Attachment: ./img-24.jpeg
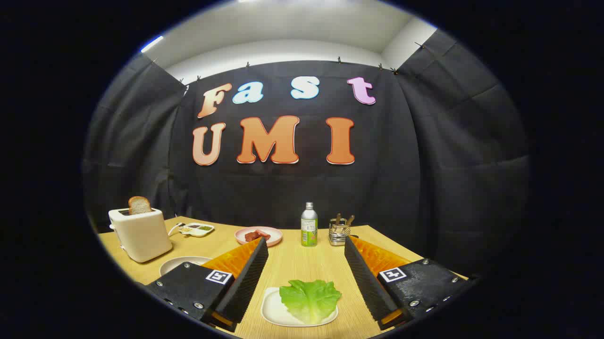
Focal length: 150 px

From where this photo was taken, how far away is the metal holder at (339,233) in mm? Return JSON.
{"result_mm": 547}
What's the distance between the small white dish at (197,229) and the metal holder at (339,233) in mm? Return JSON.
{"result_mm": 636}
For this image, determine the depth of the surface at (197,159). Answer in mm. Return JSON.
{"result_mm": 897}
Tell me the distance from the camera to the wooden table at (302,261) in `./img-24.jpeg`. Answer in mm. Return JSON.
{"result_mm": 428}
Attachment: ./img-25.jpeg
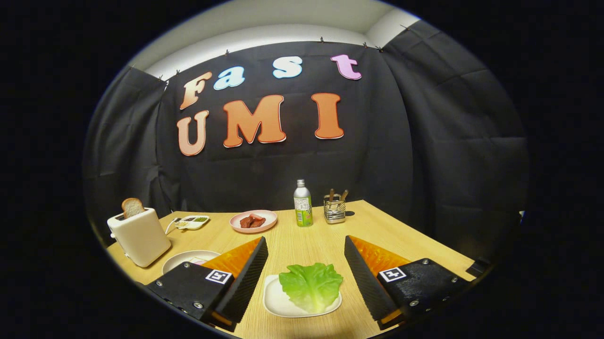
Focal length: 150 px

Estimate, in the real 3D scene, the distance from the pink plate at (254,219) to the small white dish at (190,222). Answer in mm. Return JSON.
{"result_mm": 327}
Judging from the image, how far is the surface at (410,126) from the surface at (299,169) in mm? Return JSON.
{"result_mm": 728}
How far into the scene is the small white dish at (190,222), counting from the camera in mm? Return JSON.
{"result_mm": 543}
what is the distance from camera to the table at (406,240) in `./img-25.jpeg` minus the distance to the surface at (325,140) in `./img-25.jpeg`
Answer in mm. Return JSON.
{"result_mm": -457}
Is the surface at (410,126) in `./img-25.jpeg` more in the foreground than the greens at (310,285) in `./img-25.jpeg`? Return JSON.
{"result": false}
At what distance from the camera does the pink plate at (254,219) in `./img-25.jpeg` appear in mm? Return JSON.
{"result_mm": 591}
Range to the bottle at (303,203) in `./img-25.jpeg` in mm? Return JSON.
{"result_mm": 543}
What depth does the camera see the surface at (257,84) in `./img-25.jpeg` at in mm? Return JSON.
{"result_mm": 747}
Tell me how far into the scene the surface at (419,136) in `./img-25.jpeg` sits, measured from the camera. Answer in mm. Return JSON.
{"result_mm": 668}
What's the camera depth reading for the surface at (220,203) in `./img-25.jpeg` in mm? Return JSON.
{"result_mm": 868}
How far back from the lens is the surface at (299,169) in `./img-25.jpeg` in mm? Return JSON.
{"result_mm": 838}
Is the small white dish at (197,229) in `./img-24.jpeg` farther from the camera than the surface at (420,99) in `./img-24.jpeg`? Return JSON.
{"result": false}
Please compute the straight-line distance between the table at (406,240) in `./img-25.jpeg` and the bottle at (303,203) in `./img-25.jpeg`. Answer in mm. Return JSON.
{"result_mm": 379}
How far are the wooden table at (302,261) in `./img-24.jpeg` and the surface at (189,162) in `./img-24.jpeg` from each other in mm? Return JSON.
{"result_mm": 1073}
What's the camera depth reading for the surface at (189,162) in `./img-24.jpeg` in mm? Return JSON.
{"result_mm": 906}
